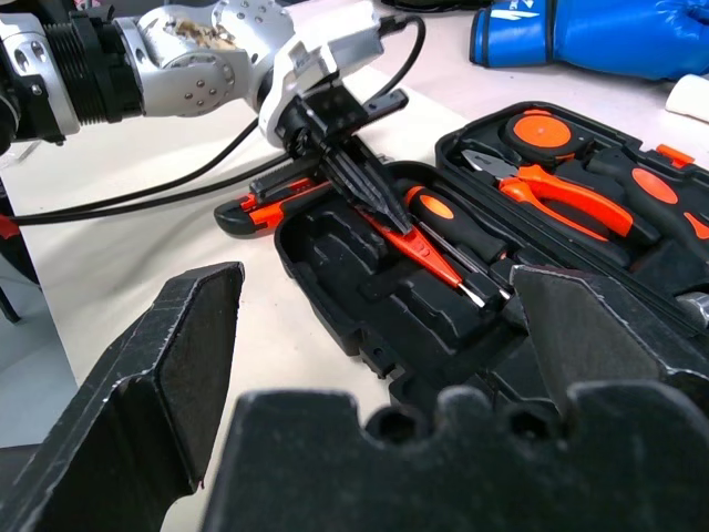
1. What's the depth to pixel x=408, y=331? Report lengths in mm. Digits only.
254
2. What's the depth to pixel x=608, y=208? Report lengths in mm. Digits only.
288
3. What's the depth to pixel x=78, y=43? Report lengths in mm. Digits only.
234
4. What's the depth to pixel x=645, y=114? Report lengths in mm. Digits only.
410
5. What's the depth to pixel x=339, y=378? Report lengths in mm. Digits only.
241
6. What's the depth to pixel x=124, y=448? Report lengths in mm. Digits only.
58
